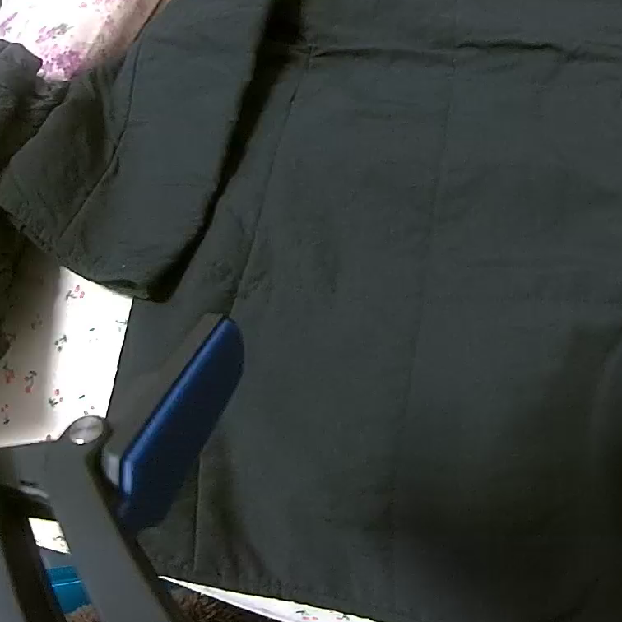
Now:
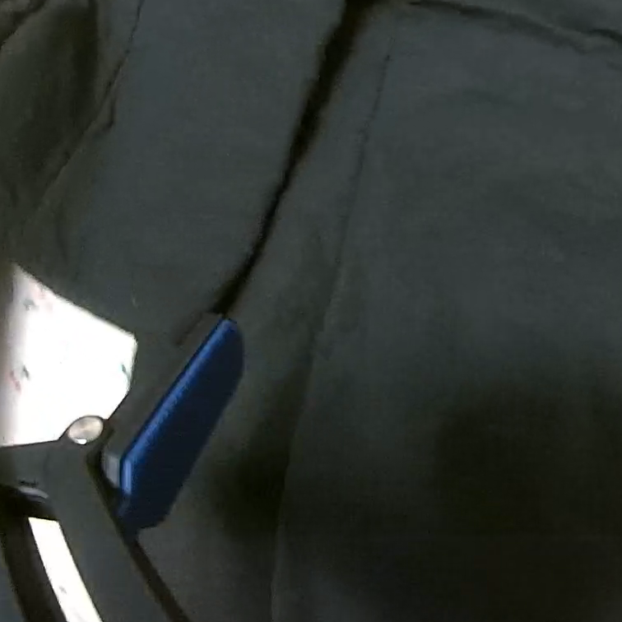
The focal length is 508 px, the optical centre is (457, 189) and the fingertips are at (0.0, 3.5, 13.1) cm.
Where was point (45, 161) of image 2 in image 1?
[74, 197]
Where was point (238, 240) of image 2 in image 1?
[189, 227]
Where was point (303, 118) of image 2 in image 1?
[229, 148]
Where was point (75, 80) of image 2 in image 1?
[90, 146]
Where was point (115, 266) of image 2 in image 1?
[116, 253]
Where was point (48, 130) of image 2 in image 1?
[74, 178]
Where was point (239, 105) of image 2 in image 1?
[191, 146]
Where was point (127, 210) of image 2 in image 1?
[125, 220]
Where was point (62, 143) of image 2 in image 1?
[85, 185]
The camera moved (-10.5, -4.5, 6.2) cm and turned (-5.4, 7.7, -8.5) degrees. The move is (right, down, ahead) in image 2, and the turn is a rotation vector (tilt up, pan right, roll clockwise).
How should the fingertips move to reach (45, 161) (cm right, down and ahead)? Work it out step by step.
Match in image 1: (74, 197)
Lens distortion: too large to triangulate
Depth by eye ≈ 16.2 cm
Right of the camera ≈ -17.4 cm
Down from the camera ≈ -1.2 cm
From the fingertips = (right, down, depth) − fingertips = (-17.4, -1.2, 16.2) − (0.0, 3.5, 13.1) = (-17.4, -4.7, 3.1) cm
Between the fingers? no
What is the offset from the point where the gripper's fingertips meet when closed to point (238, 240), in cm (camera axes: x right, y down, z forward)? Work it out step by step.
Match in image 1: (189, 227)
Lens distortion: too large to triangulate
Depth by eye ≈ 17.9 cm
Right of the camera ≈ -8.3 cm
Down from the camera ≈ 1.9 cm
From the fingertips = (right, down, depth) − fingertips = (-8.3, 1.9, 17.9) − (0.0, 3.5, 13.1) = (-8.3, -1.6, 4.8) cm
Between the fingers? no
